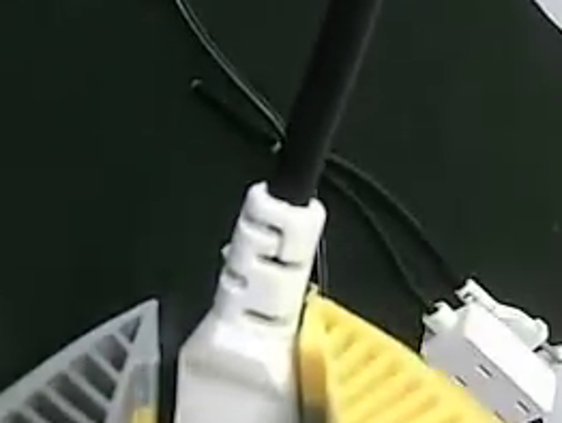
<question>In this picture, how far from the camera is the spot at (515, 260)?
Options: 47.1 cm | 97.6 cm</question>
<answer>47.1 cm</answer>
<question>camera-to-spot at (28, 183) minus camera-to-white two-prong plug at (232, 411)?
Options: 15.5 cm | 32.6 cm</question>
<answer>15.5 cm</answer>
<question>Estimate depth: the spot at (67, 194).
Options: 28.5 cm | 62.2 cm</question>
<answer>28.5 cm</answer>
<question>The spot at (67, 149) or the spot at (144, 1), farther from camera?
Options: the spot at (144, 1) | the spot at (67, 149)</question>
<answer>the spot at (144, 1)</answer>
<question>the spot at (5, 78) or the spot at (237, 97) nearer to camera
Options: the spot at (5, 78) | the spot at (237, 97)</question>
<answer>the spot at (5, 78)</answer>
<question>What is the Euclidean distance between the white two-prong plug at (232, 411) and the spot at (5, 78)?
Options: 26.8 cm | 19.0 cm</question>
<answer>19.0 cm</answer>
